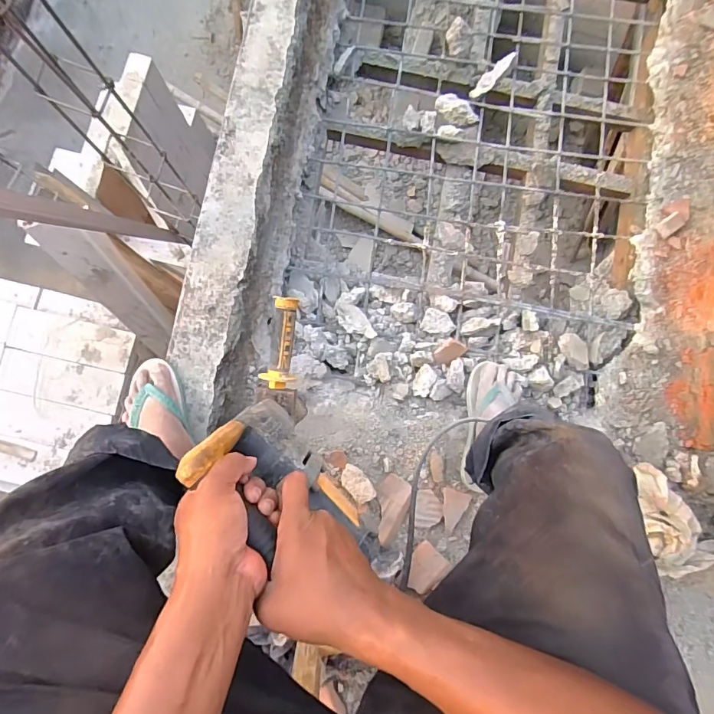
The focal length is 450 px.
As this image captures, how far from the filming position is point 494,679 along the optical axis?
0.318 meters

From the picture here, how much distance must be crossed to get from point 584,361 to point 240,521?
847 millimetres

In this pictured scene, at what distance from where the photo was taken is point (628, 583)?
367 mm

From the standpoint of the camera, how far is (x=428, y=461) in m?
0.933

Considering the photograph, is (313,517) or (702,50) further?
(702,50)

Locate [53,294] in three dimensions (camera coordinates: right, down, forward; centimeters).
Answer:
(-150.3, -30.9, 221.3)

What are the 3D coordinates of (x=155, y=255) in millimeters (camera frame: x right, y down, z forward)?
(-823, -416, 1830)

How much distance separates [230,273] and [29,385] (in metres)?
1.747

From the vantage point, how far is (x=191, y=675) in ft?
1.024

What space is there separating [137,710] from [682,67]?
1.452 metres

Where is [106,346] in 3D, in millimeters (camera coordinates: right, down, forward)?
(-1187, -49, 2115)

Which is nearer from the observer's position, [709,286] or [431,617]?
[431,617]

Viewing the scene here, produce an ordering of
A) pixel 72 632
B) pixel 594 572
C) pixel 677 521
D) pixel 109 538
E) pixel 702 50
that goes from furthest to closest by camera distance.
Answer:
1. pixel 702 50
2. pixel 677 521
3. pixel 109 538
4. pixel 594 572
5. pixel 72 632

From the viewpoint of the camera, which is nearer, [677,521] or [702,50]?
[677,521]

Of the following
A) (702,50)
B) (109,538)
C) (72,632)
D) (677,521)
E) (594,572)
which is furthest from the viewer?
(702,50)

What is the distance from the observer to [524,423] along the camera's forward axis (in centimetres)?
58.7

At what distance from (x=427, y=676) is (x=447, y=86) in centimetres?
127.3

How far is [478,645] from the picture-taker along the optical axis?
0.337 meters

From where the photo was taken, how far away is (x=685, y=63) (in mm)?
1018

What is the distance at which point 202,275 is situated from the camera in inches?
34.61

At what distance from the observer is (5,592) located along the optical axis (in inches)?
13.12

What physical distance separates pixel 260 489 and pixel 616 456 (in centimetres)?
34.6

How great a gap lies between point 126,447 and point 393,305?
62.1cm
